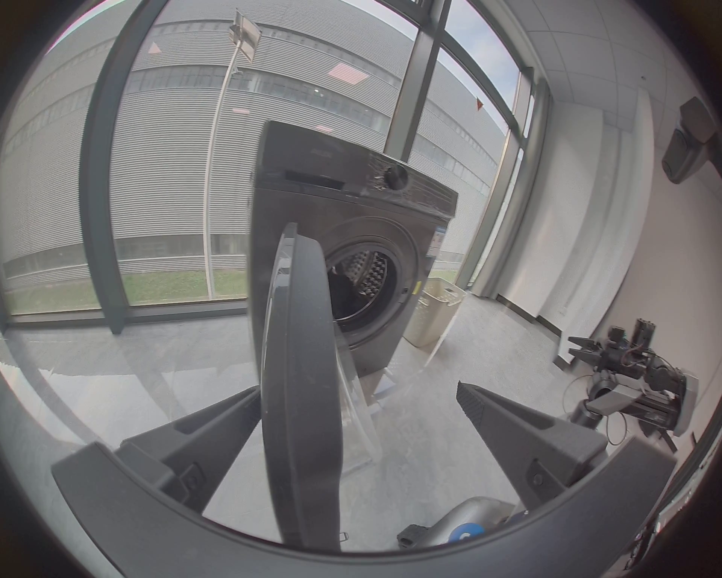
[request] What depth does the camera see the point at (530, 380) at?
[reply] roughly 1.021 m
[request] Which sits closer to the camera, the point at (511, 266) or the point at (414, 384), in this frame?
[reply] the point at (414, 384)
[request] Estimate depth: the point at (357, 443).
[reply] roughly 0.575 m
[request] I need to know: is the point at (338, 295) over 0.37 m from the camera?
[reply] yes
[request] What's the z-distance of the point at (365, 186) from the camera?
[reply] roughly 0.379 m
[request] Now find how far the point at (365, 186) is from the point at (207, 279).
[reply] roughly 0.955 m
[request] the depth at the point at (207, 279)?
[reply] roughly 0.860 m
